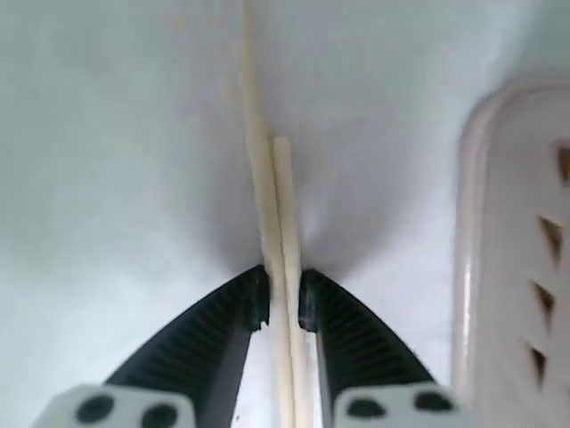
How far back from the lens is the cream perforated plastic basket seen at column 508, row 222? Roughly is fine. Reply in plain English.
Maybe 13 cm.
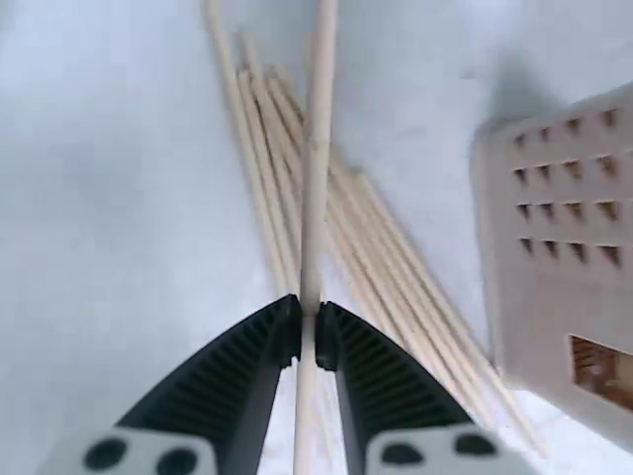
How far back from the lens is the spot at column 69, row 357? Roughly is fine. Reply in plain English.
Maybe 20 cm.
